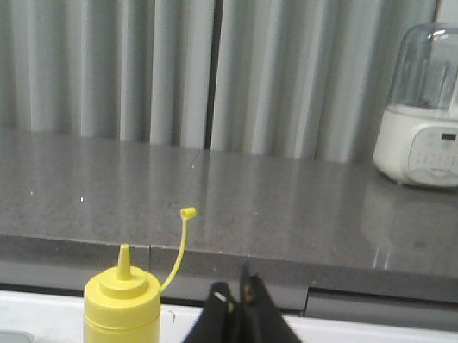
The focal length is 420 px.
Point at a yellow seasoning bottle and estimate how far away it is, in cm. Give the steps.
Pixel: (122, 295)
Opposite edges: (84, 296), (159, 315)
Size in pixels = √((159 − 84)² + (315 − 296)²) = 77 px
Actual size ≈ 6.1 cm
Depth = focal length × actual size / size in pixels = 420 × 6.1 / 77 = 33.3 cm
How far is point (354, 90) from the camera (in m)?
1.114
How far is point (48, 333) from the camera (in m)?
0.533
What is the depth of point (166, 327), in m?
0.565
